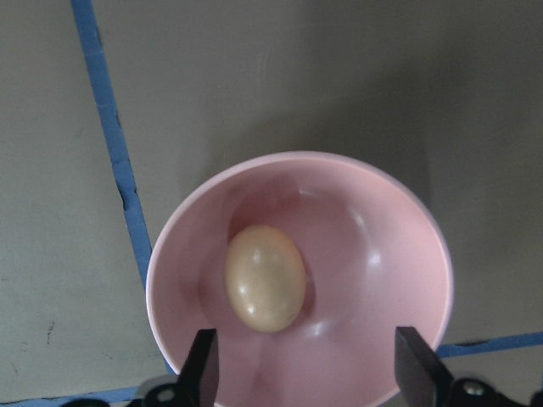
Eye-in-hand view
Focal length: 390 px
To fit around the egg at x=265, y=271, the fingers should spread 4.2 centimeters.
